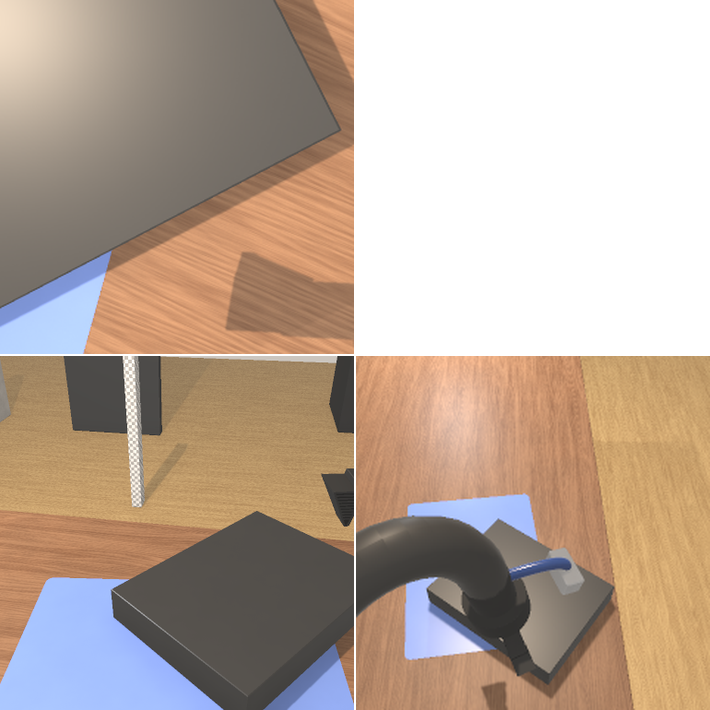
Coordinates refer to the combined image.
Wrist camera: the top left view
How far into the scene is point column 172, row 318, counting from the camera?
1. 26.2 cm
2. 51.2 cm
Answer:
1. 26.2 cm
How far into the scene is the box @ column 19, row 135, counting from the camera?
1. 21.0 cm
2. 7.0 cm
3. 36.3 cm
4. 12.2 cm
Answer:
1. 21.0 cm
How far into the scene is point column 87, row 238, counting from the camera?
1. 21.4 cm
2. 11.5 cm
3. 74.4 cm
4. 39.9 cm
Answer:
1. 21.4 cm
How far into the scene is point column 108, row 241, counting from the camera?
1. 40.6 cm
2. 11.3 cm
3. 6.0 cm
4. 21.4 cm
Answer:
4. 21.4 cm
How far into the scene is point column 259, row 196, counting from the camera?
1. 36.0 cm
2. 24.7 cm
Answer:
2. 24.7 cm
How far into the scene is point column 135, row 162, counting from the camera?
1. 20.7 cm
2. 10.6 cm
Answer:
1. 20.7 cm
